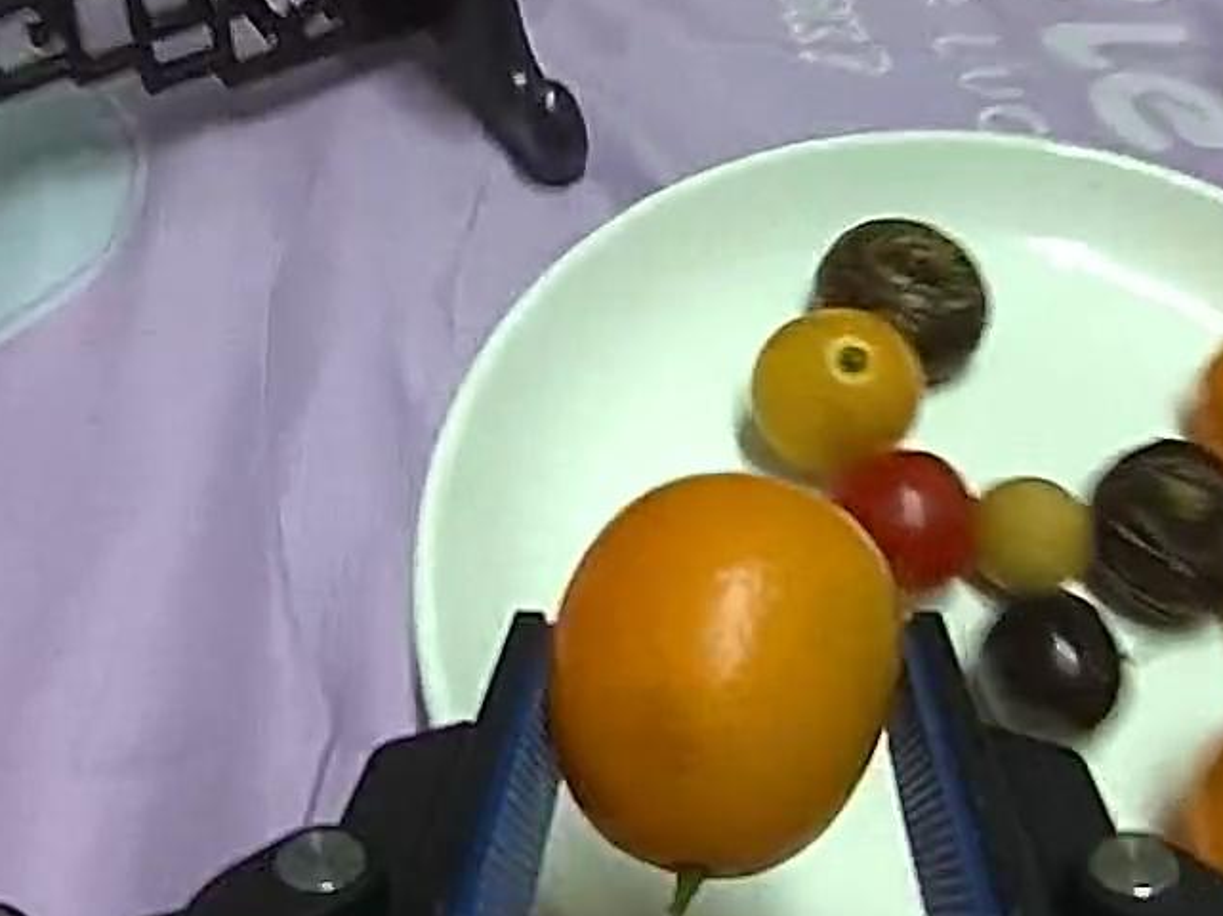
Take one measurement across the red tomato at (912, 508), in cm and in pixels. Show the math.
Actual span ≈ 2.8 cm
Endpoints: (875, 456), (960, 573)
Span in the image = sqrt((960 - 875)^2 + (573 - 456)^2) = 145 px
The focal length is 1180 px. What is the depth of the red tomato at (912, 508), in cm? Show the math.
Distance from the camera = focal length * actual span / span in the image = 1180 * 2.8 / 145 = 22.8 cm
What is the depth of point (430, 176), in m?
0.332
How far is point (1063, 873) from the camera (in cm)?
7.9
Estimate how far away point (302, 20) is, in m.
0.337
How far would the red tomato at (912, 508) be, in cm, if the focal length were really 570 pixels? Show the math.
Distance from the camera = focal length * actual span / span in the image = 570 * 2.8 / 145 = 11.0 cm
